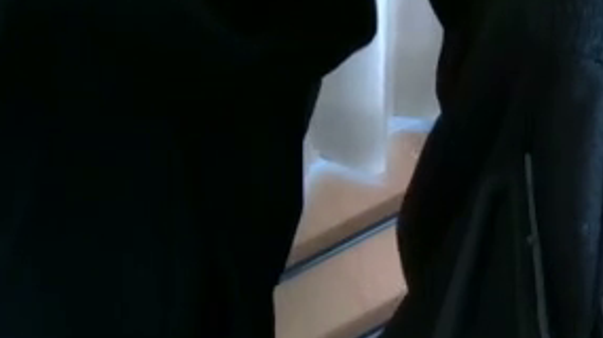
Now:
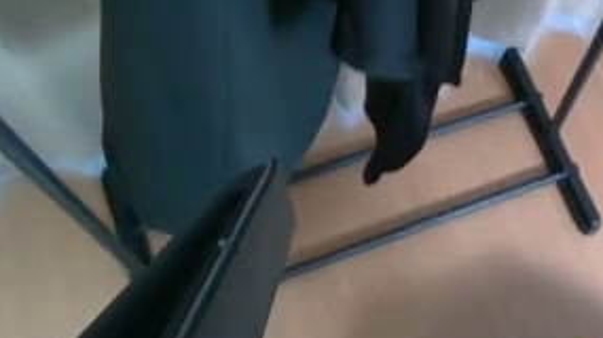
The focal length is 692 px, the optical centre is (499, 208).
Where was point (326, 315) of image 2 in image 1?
out of view
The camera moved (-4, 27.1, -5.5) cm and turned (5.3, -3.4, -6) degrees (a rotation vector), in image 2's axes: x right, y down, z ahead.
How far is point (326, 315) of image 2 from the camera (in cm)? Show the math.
Same point in image 1: out of view, so can't triangulate
Estimated depth ≈ 113.9 cm
